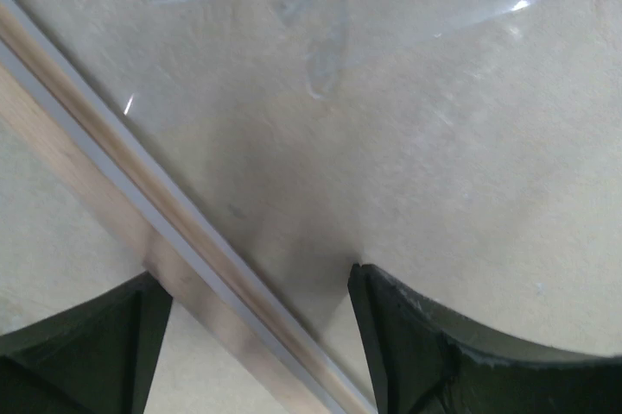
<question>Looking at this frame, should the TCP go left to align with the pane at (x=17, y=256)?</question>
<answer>Yep.</answer>
